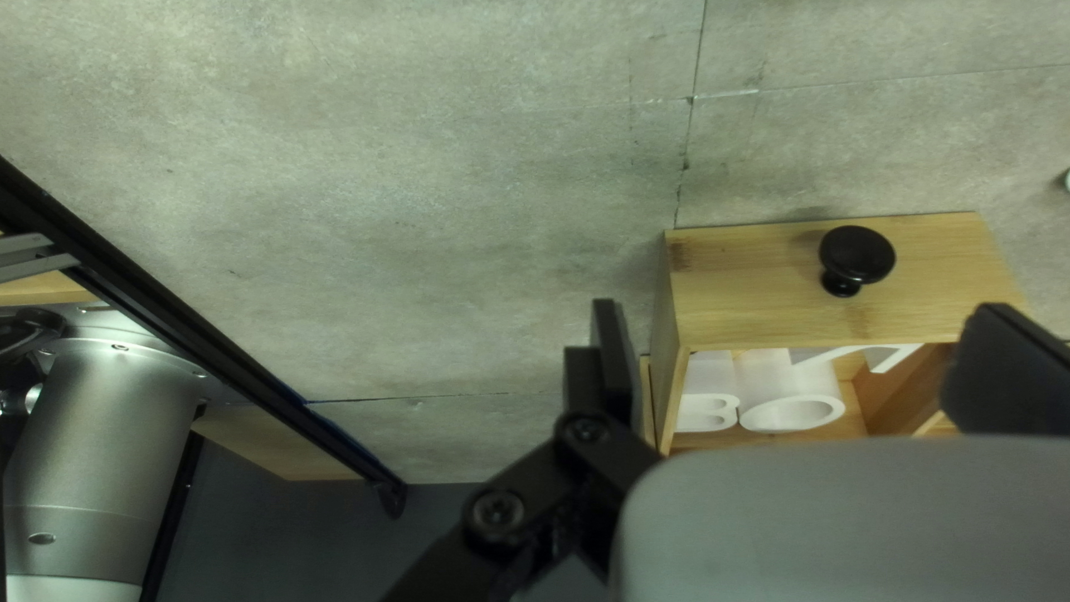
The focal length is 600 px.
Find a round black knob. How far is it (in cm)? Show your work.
Position in the image: (856, 251)
Endpoints: (822, 263), (895, 257)
Size in the image = √((895 − 822)² + (263 − 257)²) = 73 px
Actual size ≈ 3.0 cm
Depth = focal length × actual size / size in the image = 600 × 3.0 / 73 = 24.7 cm
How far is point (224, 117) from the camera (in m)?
0.248
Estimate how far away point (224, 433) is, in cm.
62.1
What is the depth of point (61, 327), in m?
0.399
